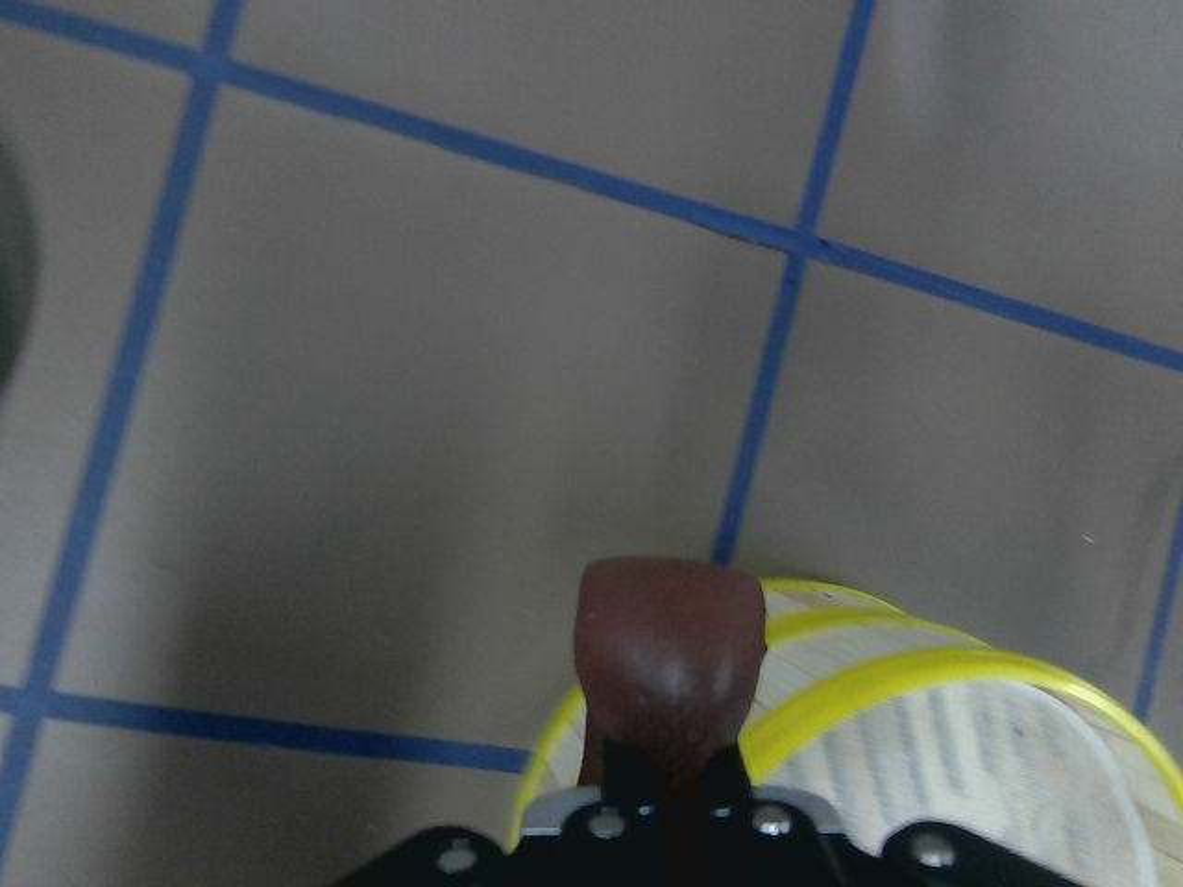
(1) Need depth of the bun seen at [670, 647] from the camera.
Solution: 14.7 centimeters
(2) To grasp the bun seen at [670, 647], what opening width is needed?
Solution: 3.3 centimeters
